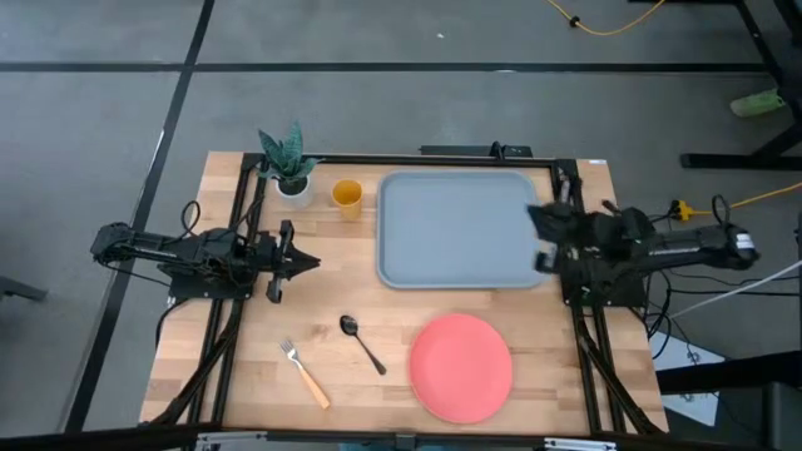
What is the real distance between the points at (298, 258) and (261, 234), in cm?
10.5
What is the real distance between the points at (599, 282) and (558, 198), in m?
0.274
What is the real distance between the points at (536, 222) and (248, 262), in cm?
58.8
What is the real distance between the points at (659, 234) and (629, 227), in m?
0.135
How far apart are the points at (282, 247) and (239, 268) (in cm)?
9.9
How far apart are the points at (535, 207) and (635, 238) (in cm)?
18.4
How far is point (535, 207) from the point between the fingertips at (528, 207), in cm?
1.3
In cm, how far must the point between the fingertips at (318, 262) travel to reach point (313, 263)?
1.3
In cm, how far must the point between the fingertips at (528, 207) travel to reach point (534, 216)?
2.0
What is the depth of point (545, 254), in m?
0.744
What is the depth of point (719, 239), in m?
0.742
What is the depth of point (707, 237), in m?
0.752
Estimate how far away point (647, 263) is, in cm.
86.5
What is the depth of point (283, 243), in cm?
89.3
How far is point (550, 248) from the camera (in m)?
0.724
